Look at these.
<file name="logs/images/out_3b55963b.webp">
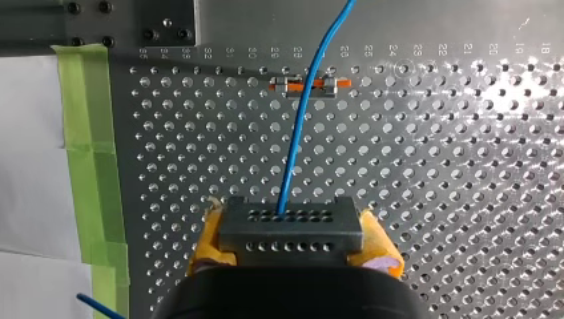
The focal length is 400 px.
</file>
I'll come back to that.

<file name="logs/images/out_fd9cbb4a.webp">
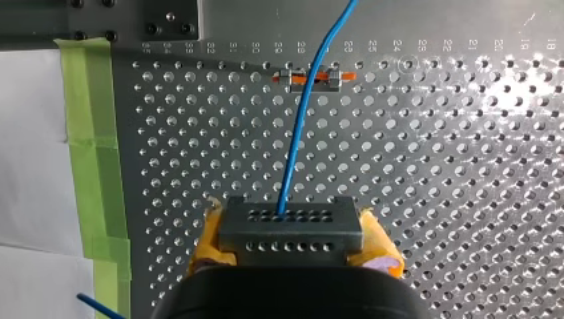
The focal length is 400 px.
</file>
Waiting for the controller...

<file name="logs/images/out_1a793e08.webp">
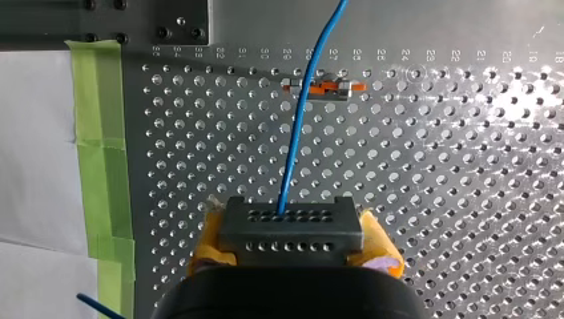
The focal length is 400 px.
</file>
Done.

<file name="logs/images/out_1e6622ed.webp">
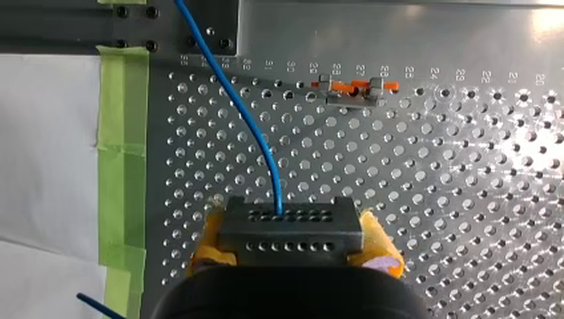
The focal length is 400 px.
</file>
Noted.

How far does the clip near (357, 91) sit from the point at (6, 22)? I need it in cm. ~39.5cm
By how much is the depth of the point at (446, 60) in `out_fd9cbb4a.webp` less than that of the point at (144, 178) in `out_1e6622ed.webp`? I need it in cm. 5.7cm
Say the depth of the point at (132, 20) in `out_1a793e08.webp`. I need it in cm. ~36.1cm
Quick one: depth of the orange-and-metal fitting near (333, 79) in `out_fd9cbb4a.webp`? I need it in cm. ~19.2cm
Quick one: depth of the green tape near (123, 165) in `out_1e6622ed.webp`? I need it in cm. ~39.2cm
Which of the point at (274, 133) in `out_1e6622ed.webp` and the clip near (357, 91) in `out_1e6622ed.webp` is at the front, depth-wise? the clip near (357, 91) in `out_1e6622ed.webp`
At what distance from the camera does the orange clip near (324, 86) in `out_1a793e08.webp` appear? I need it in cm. ~19.8cm
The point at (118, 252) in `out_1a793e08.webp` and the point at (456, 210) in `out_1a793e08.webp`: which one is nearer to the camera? the point at (456, 210) in `out_1a793e08.webp`
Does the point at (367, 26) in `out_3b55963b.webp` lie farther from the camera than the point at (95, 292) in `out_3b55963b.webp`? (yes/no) no
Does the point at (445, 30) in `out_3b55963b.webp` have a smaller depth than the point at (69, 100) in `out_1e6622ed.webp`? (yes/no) yes
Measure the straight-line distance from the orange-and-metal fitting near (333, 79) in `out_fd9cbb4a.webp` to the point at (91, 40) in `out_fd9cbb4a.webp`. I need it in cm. ~27.2cm
